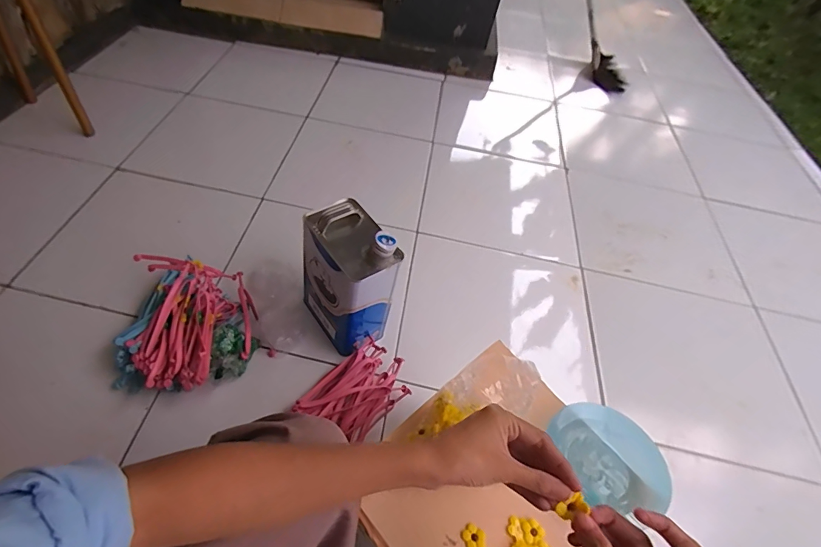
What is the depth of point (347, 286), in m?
0.712
